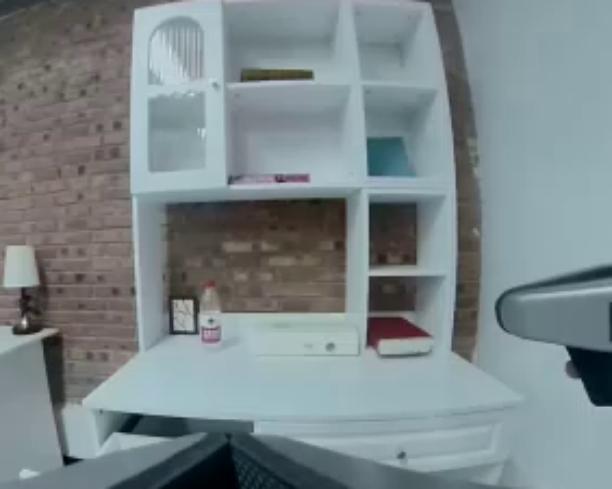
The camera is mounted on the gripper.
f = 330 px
Comparing the spot at <491, 114> and the spot at <432, 429>, the smaller distance from the camera belongs to the spot at <432, 429>.
The camera sees the spot at <307, 344> at a depth of 96.8cm.
In the comparison between the spot at <343, 122> and the spot at <487, 164>, the closer to the camera is the spot at <343, 122>.
Relative to the camera, the spot at <51, 416> sits at a depth of 102.8cm.
By my estimate, the spot at <77, 457> is 112.7cm from the camera.
